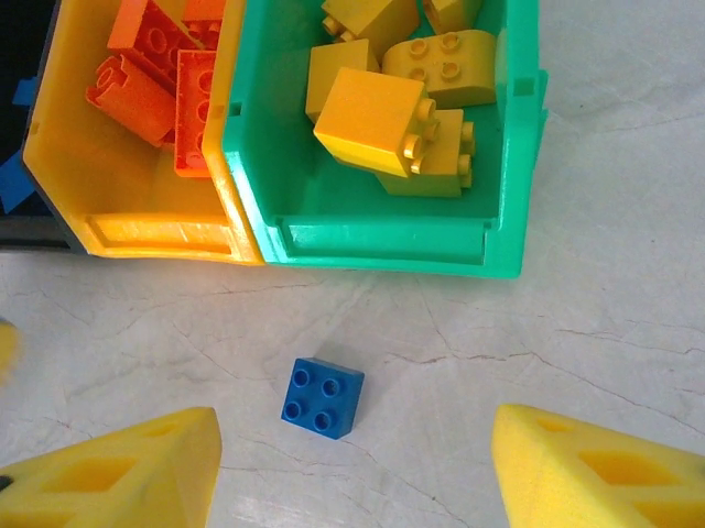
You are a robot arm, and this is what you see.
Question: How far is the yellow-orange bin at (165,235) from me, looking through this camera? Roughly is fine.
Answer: The camera's distance to the yellow-orange bin at (165,235) comes out to 23cm.

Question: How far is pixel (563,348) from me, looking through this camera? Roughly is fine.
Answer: The camera's distance to pixel (563,348) comes out to 19cm.

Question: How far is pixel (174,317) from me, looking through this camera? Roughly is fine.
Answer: The camera's distance to pixel (174,317) comes out to 27cm.

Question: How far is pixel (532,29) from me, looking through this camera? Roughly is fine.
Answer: The camera's distance to pixel (532,29) comes out to 15cm.

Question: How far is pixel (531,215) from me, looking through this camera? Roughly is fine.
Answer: The camera's distance to pixel (531,215) comes out to 21cm.

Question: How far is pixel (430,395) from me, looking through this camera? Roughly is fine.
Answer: The camera's distance to pixel (430,395) comes out to 21cm.

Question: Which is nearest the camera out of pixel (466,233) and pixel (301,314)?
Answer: Weighing pixel (466,233) against pixel (301,314) for camera distance, the nearer is pixel (466,233).

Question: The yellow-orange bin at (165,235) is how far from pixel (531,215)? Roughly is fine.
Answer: Going straight from pixel (531,215) to the yellow-orange bin at (165,235) covers 19cm.

